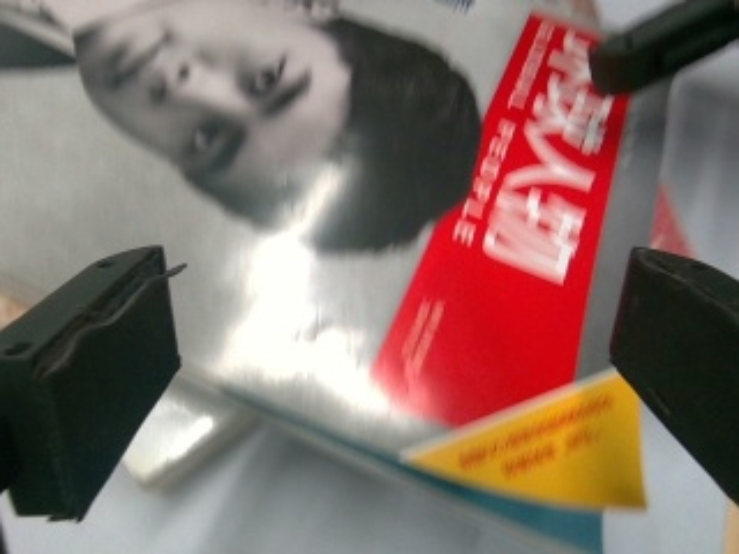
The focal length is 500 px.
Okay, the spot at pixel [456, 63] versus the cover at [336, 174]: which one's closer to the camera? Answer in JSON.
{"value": "cover at [336, 174]"}
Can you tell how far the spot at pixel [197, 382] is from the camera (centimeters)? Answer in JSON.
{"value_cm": 12.7}
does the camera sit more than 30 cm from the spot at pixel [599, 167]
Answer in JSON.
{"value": false}
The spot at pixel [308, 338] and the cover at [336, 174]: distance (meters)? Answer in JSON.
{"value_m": 0.055}
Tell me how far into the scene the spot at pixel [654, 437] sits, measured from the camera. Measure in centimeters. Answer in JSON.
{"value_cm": 16.4}
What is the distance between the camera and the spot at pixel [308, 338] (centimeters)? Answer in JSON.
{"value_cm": 13.2}
